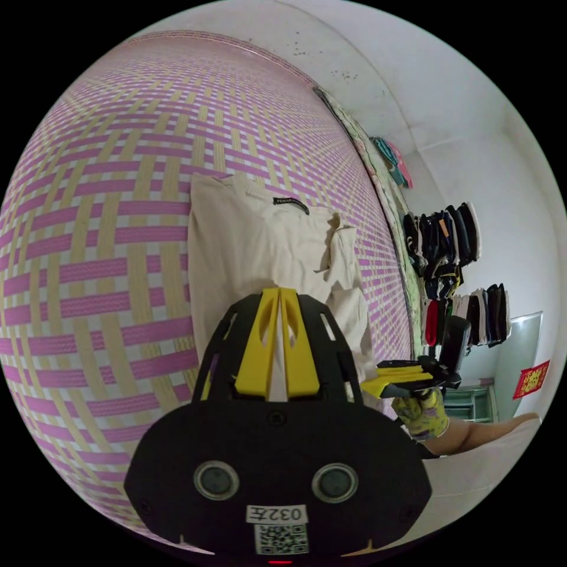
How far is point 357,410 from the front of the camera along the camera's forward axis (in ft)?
0.15

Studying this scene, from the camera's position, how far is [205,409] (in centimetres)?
4.6

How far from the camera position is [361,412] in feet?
0.15

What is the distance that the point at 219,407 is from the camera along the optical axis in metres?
0.05

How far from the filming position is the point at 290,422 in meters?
0.04

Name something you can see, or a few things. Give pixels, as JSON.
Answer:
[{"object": "patterned cloth strip", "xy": [384, 189]}, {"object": "beige short-sleeve shirt", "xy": [254, 247]}]

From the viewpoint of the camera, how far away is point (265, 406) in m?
0.05
